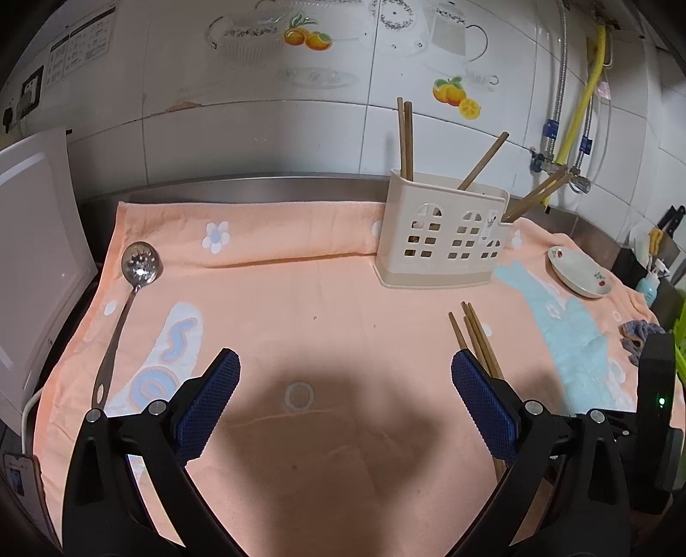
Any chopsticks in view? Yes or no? Yes
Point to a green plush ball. The camera can't see the green plush ball from here.
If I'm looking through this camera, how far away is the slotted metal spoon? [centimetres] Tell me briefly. 28 centimetres.
